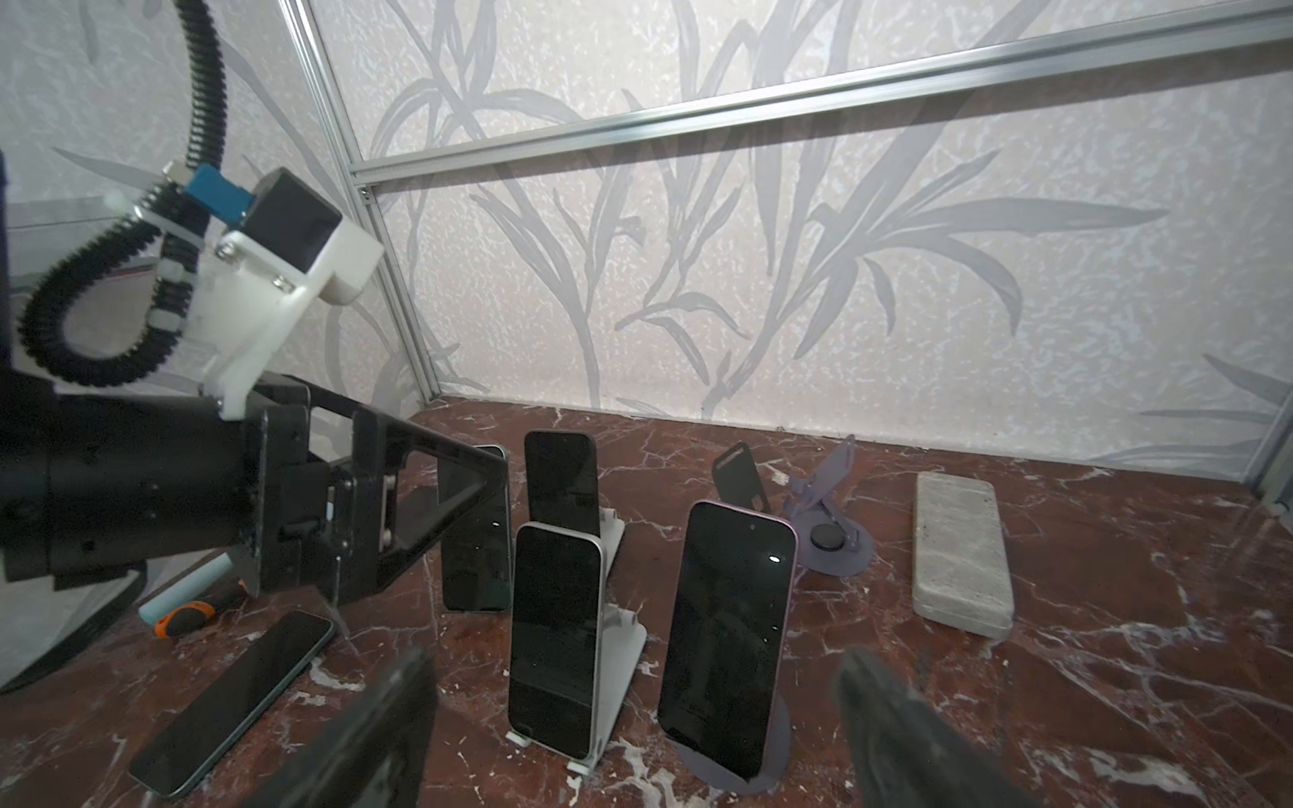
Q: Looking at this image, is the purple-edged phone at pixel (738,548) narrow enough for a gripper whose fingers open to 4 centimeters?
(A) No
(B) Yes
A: A
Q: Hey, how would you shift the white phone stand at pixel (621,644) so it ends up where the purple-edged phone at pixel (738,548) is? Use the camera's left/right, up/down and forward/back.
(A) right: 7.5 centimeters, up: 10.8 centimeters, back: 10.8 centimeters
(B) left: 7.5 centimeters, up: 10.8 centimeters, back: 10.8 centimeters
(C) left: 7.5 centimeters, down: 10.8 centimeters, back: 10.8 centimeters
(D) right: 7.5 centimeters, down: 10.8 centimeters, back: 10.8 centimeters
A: A
